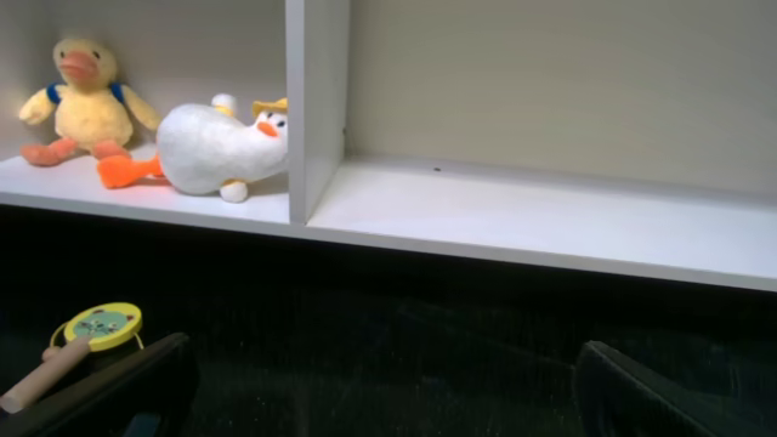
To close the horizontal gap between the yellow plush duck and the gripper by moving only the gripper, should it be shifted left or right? left
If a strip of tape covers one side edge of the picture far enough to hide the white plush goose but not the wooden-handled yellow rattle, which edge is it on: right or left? right
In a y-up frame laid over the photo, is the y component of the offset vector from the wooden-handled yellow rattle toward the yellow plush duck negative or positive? positive
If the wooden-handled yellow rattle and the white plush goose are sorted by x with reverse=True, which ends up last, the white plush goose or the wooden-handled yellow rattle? the wooden-handled yellow rattle
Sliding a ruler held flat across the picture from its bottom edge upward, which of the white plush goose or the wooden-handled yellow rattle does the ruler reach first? the wooden-handled yellow rattle
